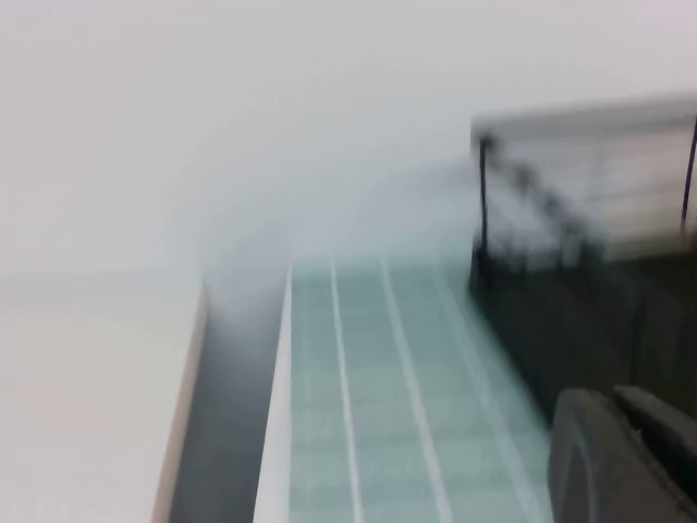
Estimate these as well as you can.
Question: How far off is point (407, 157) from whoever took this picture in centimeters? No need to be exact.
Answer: 60 centimetres

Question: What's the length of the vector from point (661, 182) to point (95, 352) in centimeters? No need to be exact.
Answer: 53 centimetres

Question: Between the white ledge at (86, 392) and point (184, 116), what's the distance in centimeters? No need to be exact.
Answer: 24 centimetres

